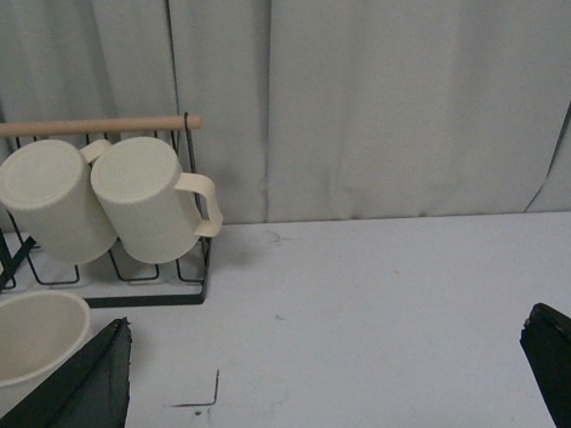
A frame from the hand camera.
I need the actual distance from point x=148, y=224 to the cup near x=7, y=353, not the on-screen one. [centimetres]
The distance is about 14.8 centimetres.

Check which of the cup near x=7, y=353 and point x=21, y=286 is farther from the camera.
Point x=21, y=286 sits farther back.

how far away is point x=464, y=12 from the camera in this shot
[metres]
Point x=464, y=12 sits about 0.470 metres away.

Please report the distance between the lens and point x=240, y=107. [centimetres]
I'd say 51.7 centimetres.

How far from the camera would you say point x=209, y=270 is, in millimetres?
541 millimetres, roughly.

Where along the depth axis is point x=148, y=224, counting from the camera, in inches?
It's roughly 16.3 inches from the lens.

